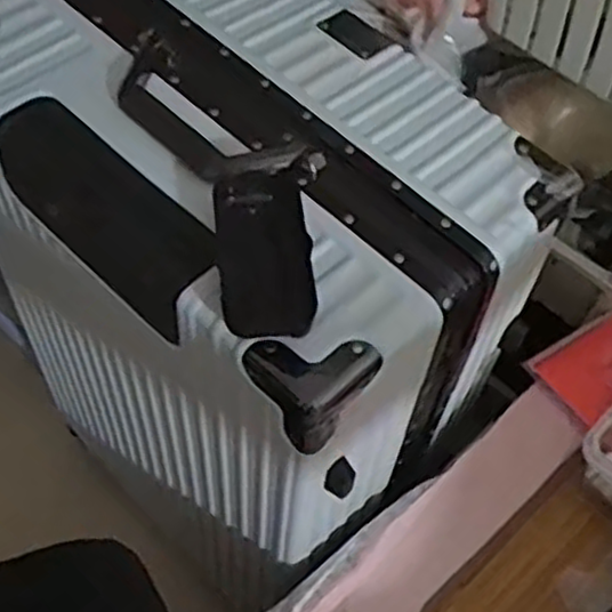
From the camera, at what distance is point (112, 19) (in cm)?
60.3

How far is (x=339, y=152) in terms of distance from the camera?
547 mm

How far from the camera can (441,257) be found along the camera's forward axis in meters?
0.51

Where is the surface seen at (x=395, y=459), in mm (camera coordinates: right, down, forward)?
(71, 121, 646)

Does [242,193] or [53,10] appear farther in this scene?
[53,10]

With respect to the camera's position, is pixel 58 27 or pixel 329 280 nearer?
pixel 329 280

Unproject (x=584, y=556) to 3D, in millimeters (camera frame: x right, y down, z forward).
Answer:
(222, 200, 648)

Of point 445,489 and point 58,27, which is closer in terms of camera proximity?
point 58,27

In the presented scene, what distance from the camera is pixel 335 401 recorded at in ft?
1.51

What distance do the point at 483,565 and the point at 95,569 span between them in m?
0.29

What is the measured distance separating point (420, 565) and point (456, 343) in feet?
0.69

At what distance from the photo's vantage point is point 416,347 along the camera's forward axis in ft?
1.63

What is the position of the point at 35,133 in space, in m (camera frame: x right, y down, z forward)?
(-0.178, -0.114, 0.555)

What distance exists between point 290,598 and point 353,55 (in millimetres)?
419

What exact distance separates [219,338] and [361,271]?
0.09m

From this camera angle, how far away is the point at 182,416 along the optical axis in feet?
2.16

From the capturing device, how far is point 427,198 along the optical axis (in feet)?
1.75

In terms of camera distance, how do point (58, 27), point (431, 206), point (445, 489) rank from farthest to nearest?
point (445, 489), point (58, 27), point (431, 206)

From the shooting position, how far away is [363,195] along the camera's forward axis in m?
0.53

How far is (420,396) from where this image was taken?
1.894ft

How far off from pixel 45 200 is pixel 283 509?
27.0 centimetres

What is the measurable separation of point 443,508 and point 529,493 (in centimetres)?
7.6

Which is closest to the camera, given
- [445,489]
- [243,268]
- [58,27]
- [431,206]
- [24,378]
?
[243,268]
